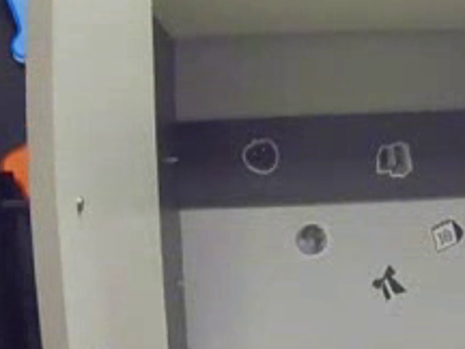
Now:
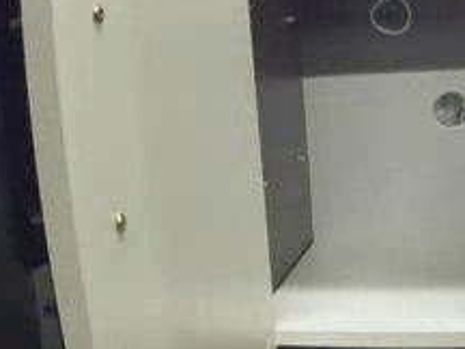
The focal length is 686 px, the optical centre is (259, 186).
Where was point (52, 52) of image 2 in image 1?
[58, 238]
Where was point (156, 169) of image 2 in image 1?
[109, 316]
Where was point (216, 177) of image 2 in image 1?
[138, 315]
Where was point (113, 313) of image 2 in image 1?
out of view
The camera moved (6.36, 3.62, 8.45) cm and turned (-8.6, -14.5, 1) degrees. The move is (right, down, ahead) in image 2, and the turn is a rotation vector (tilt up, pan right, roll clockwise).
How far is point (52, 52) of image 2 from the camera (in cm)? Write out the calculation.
Same point in image 1: (58, 238)
Lens distortion: too large to triangulate
Depth by eye ~ 24.2 cm
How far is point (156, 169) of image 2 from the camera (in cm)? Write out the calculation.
Same point in image 1: (109, 316)
Lens distortion: too large to triangulate
Depth by eye ~ 32.3 cm
